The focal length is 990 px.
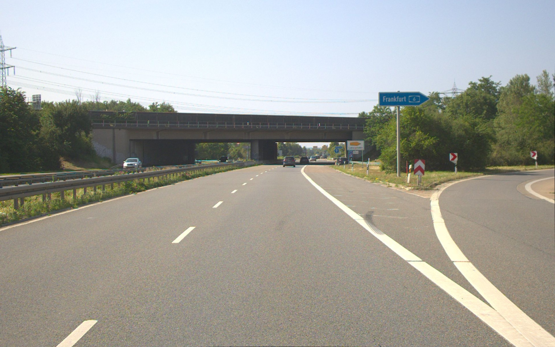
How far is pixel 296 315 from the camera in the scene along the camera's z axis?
31.2 ft

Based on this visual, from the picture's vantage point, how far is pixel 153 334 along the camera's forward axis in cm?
850

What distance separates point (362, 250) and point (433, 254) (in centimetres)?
117

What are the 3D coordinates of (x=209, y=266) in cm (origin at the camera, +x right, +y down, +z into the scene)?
(-92, 132, 1364)

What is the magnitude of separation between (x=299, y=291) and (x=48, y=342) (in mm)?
3759

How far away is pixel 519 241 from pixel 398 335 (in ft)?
32.5

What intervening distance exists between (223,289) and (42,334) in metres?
3.17

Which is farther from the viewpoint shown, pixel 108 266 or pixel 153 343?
pixel 108 266

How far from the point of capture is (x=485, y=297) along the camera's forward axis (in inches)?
427

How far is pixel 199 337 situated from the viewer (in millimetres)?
8388

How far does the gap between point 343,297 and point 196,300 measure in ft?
5.16

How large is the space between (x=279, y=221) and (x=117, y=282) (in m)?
11.0

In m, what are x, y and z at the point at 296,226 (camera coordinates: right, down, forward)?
(0.44, 1.19, 20.99)

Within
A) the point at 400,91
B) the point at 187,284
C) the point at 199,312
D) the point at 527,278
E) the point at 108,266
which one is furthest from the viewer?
the point at 400,91

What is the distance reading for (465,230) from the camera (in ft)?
66.2

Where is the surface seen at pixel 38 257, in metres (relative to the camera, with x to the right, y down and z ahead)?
(-3.48, 1.28, 14.54)

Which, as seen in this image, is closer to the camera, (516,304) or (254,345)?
(254,345)

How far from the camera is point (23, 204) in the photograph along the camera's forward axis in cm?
2677

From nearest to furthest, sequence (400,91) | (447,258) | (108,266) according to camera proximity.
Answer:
(108,266)
(447,258)
(400,91)

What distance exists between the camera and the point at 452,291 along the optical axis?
11.1 metres

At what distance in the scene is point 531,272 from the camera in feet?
43.2

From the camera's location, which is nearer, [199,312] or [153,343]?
[153,343]

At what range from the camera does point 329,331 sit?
853 cm
